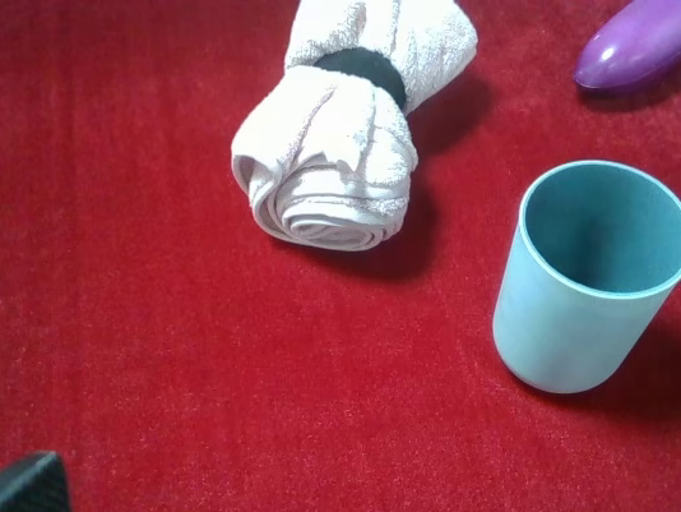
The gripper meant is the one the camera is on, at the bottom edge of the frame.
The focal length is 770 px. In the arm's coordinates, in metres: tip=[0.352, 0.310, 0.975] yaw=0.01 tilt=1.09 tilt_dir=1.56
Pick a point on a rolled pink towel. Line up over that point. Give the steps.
Rolled pink towel: pixel (338, 155)
Going straight down, the gripper lands: below the picture
Gap right in the picture ≈ -0.011 m
Gap up in the picture ≈ 0.225 m
Picture right, in the arm's axes = (cos(yaw), sin(yaw)) = (cos(0.01), sin(0.01)) = (1.000, 0.010)
Picture up, in the arm's axes = (-sin(yaw), cos(yaw)) = (-0.010, 1.000)
Move = gap right × picture right + gap up × picture up = -0.011 × (1.000, 0.010) + 0.225 × (-0.010, 1.000) = (-0.013, 0.225) m
Goal = tip + move = (0.352, 0.310) + (-0.013, 0.225) = (0.339, 0.535) m
Length of the move = √((-0.013)² + 0.225²) = 0.225 m
Lined up to begin with (within 0.02 m)? 0.225 ≥ 0.02, so no
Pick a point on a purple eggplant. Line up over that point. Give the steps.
Purple eggplant: pixel (649, 46)
Going straight down, the gripper lands: below the picture
Gap right in the picture ≈ 0.177 m
Gap up in the picture ≈ 0.371 m
Picture right, in the arm's axes = (cos(yaw), sin(yaw)) = (cos(0.01), sin(0.01)) = (1.000, 0.010)
Picture up, in the arm's axes = (-sin(yaw), cos(yaw)) = (-0.010, 1.000)
Move = gap right × picture right + gap up × picture up = 0.177 × (1.000, 0.010) + 0.371 × (-0.010, 1.000) = (0.173, 0.373) m
Goal = tip + move = (0.352, 0.310) + (0.173, 0.373) = (0.525, 0.683) m
Length of the move = √(0.173² + 0.373²) = 0.411 m
Lined up to begin with (within 0.02 m)? 0.411 ≥ 0.02, so no
